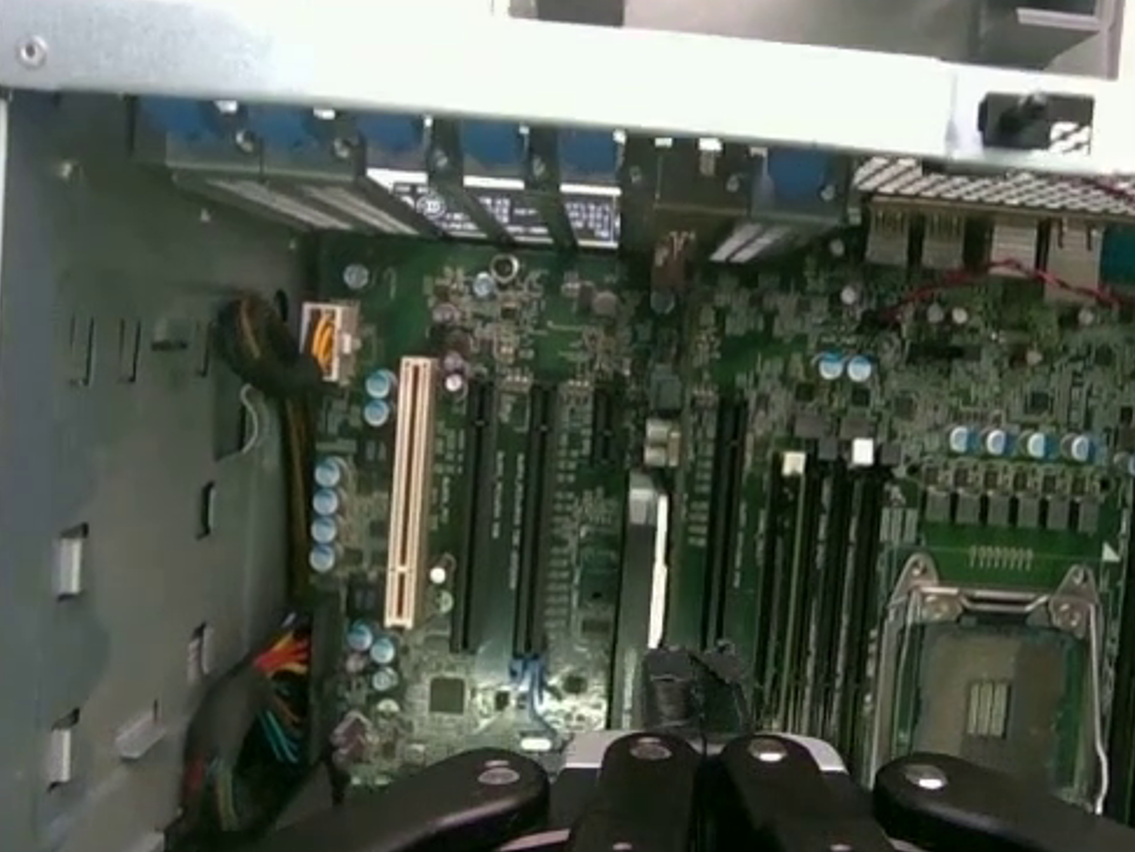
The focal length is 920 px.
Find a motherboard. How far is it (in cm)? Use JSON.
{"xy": [845, 464], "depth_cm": 30.2}
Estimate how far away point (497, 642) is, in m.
0.305
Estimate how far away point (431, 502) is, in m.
0.303
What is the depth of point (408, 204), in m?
0.229
